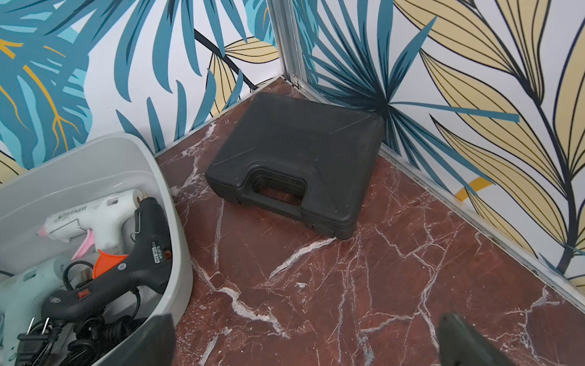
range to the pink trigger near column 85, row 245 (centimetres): 44.1
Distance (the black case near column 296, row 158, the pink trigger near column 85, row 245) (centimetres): 34.4
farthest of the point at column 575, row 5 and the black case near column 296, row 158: black case near column 296, row 158
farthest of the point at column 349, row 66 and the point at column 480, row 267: point at column 349, row 66
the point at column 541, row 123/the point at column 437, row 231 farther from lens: point at column 437, row 231
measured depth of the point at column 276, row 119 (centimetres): 45.3
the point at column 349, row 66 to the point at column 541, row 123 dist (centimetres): 29.5
